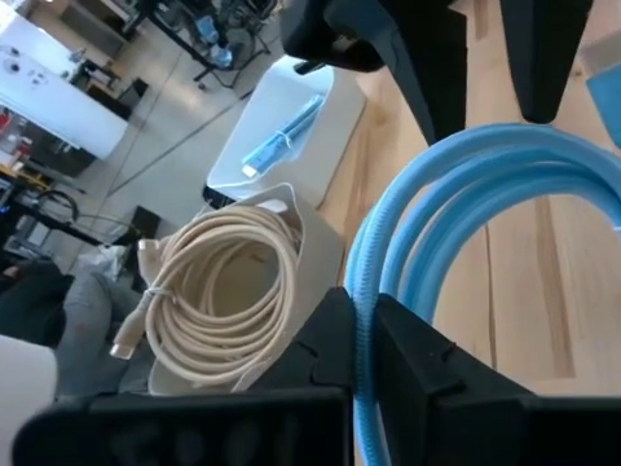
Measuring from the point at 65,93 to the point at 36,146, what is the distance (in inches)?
28.14

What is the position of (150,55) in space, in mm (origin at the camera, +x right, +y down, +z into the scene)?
(-2029, -2268, 5420)

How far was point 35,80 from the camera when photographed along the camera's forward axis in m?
4.50

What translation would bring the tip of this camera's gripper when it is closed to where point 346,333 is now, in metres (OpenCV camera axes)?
(-0.008, -0.001, -0.029)

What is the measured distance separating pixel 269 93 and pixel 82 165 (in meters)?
5.61

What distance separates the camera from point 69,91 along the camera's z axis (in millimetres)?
4703

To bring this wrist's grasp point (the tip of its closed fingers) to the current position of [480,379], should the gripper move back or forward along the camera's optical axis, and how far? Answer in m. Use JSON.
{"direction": "back", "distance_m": 0.048}

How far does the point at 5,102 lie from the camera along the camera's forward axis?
439.9cm

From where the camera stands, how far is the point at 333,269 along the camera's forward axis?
386mm

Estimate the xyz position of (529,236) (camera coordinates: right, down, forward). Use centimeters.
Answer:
(15.0, 0.2, 27.9)

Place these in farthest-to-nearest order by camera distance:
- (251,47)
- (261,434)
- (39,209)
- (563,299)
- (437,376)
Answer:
(251,47), (39,209), (563,299), (437,376), (261,434)

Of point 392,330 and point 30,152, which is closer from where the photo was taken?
point 392,330

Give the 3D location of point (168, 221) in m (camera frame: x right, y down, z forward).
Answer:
(-1.015, -0.079, 3.060)

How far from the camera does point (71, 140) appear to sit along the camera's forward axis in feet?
16.02

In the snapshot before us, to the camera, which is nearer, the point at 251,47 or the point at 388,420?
the point at 388,420

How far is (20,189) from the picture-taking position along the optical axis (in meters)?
2.95

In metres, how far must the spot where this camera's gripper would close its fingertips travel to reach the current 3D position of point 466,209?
0.04

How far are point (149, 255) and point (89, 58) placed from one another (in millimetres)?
5566

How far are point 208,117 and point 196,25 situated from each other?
100.4 cm

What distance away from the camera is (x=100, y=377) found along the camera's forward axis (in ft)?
6.93

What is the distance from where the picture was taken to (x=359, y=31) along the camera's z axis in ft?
0.56

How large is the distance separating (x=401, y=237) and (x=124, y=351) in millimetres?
324

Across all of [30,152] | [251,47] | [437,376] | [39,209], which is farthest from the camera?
[30,152]

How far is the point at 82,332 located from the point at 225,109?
2047 mm

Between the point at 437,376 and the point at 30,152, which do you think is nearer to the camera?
the point at 437,376

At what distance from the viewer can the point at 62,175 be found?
16.753ft

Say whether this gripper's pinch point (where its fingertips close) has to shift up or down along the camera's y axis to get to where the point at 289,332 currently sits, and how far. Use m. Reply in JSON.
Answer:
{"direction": "down", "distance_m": 0.056}
